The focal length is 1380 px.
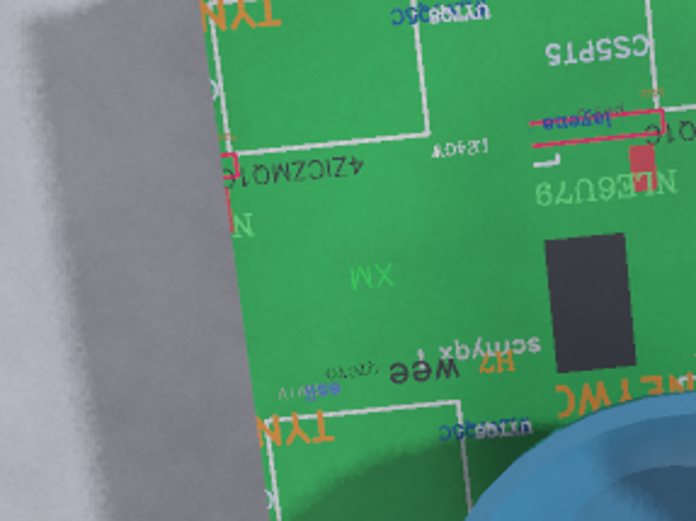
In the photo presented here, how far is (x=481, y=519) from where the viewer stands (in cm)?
19.8

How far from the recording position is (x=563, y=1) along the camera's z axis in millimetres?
212

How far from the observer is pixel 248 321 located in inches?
8.93

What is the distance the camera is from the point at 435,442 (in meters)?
0.228

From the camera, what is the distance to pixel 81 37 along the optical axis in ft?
0.827

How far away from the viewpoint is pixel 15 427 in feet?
0.878

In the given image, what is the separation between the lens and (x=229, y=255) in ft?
0.843

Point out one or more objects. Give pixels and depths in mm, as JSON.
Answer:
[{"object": "book", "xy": [665, 190], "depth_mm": 216}]

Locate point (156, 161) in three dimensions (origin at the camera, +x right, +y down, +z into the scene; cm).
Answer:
(-3.4, -1.8, 25.5)

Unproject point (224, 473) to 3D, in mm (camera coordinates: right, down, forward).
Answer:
(-23, 40, 265)

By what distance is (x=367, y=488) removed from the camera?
230mm
